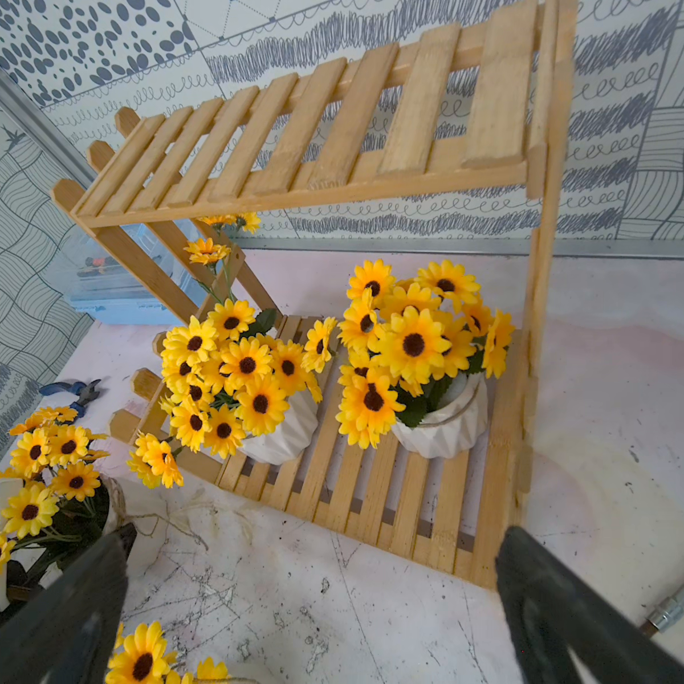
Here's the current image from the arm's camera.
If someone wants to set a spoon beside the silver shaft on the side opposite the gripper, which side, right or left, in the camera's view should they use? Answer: right
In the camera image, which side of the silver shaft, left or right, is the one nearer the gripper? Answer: left
